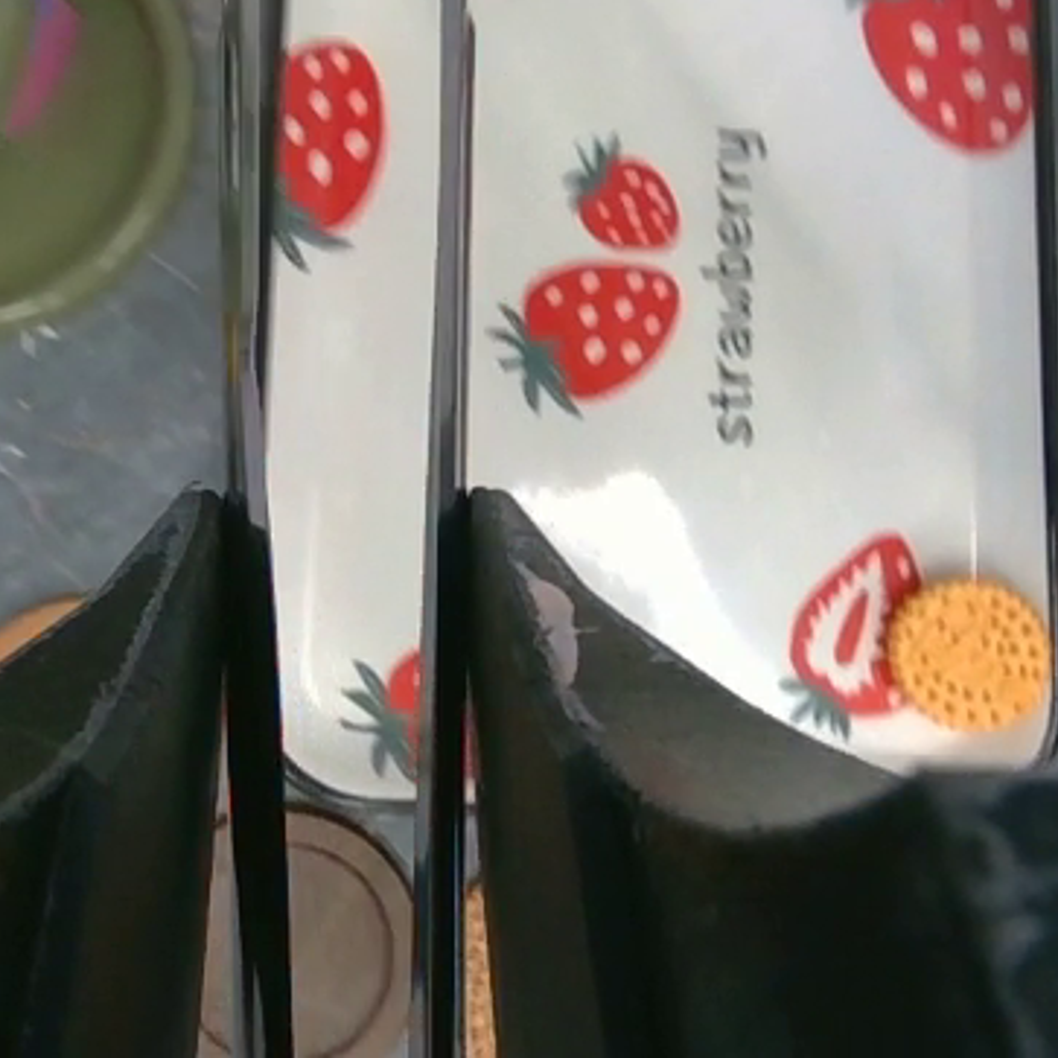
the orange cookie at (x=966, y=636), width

4.9cm

